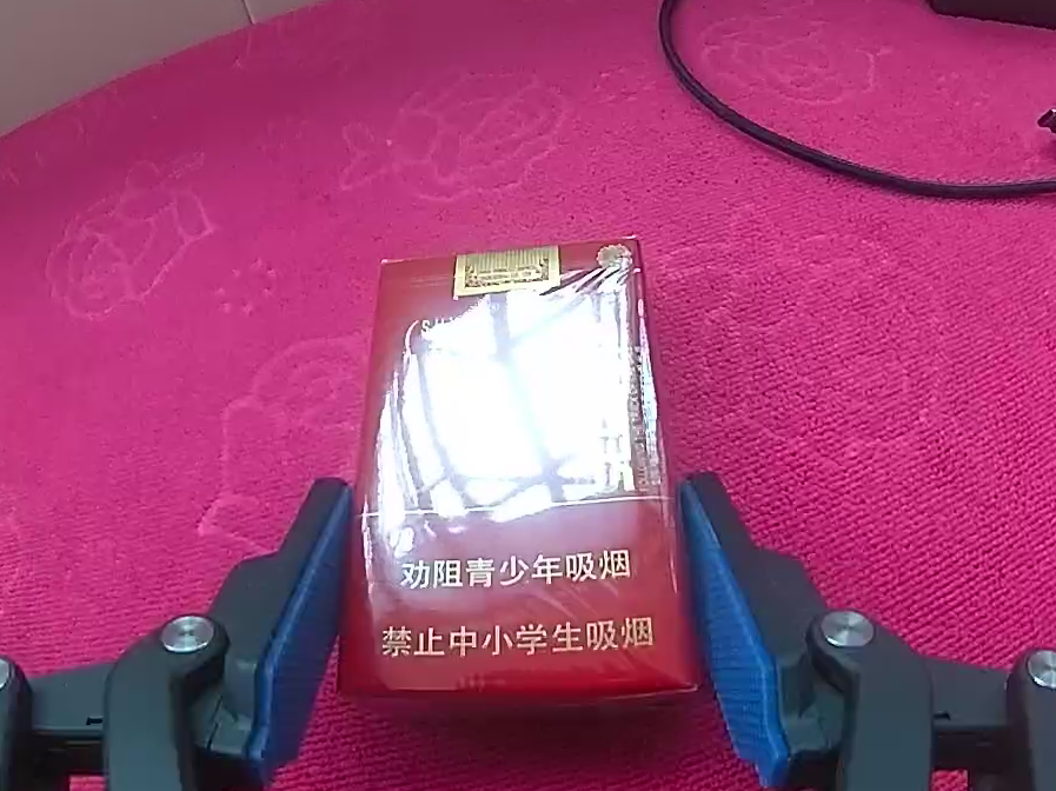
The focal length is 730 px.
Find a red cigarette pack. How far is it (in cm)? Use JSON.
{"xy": [513, 449], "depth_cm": 11.4}
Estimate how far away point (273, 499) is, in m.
0.138
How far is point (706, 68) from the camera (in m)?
0.212
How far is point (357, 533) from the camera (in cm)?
10.9
